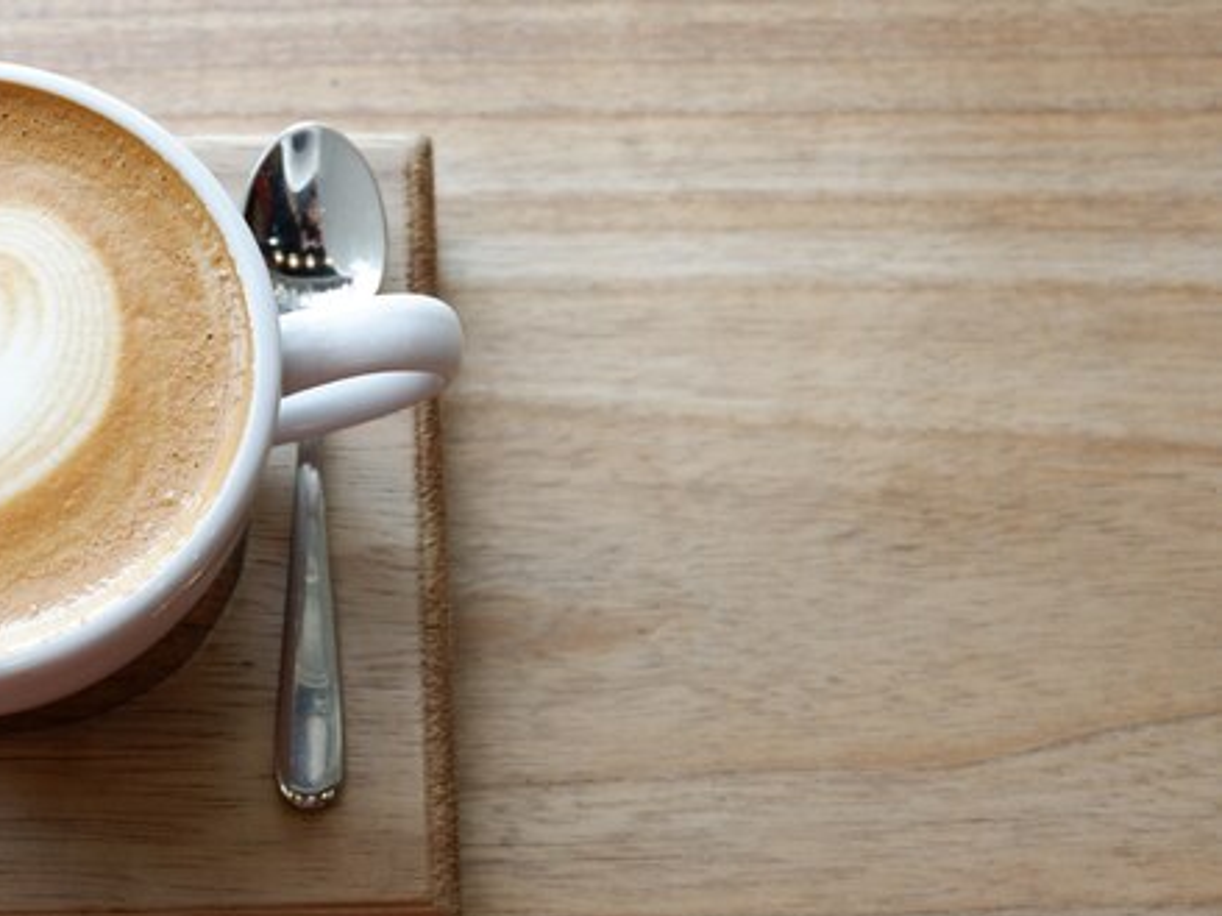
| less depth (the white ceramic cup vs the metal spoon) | The white ceramic cup. |
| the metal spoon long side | 11.7 centimetres. |
